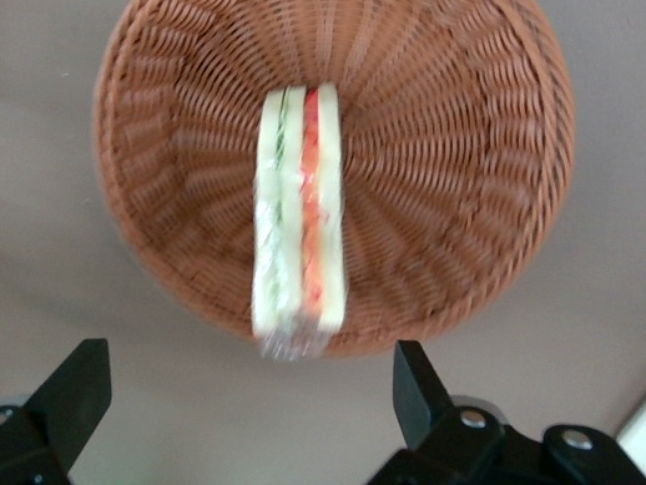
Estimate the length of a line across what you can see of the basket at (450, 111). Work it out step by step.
Physical span ~ 28.4 cm
Opposite edges: (100, 76), (569, 169)
Span in the image = sqrt((569 - 100)**2 + (169 - 76)**2) = 478 px
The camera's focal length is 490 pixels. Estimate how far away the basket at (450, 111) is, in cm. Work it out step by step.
Depth = focal length * physical span / span in the image = 490 * 28.4 / 478 = 29.1 cm
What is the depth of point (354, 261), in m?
0.37
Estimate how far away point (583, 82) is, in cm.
31.6
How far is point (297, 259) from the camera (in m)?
0.27
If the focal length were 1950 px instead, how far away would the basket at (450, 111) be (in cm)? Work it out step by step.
Depth = focal length * physical span / span in the image = 1950 * 28.4 / 478 = 115.9 cm
